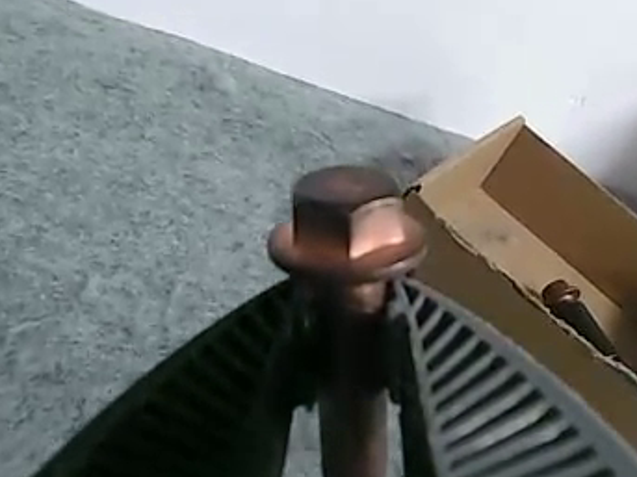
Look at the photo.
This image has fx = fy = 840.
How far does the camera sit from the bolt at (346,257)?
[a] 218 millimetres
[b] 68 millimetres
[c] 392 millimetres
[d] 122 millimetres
[d]
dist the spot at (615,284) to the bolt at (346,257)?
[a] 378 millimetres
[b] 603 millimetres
[a]
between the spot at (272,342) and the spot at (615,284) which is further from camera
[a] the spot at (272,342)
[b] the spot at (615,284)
[b]
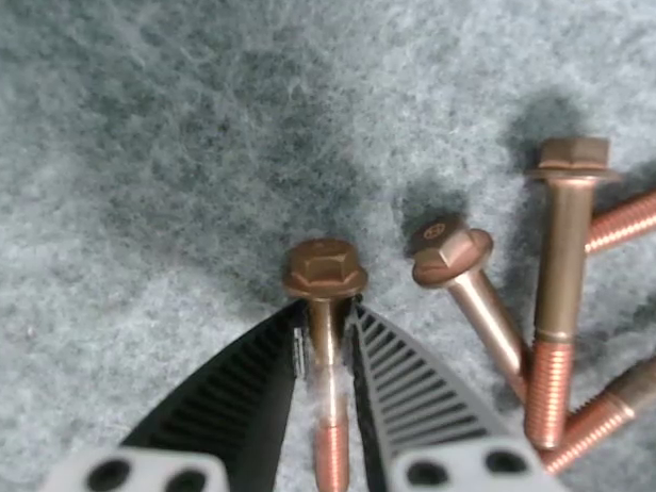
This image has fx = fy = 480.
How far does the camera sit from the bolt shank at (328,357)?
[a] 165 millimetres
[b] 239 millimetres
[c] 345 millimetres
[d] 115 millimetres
[d]
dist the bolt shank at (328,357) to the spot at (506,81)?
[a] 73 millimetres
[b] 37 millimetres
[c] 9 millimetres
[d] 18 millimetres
[a]
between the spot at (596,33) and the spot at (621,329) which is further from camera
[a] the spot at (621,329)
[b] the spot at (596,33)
[a]
